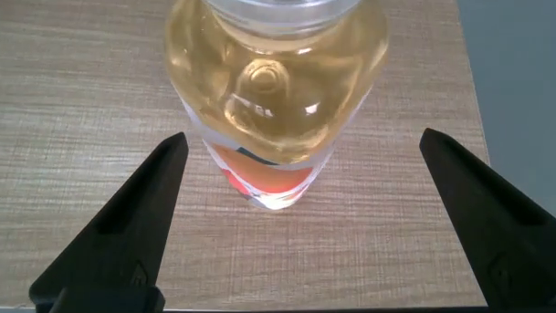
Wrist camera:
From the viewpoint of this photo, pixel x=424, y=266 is 7.6 inches away.
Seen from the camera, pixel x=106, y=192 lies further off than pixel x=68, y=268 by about 5.1 inches.
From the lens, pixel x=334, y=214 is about 7.9 inches away.
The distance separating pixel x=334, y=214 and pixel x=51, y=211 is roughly 7.2 inches.
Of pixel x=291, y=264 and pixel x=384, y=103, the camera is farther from pixel x=384, y=103.
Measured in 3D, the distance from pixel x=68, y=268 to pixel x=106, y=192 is 5.7 inches.
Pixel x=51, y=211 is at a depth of 7.4 inches.
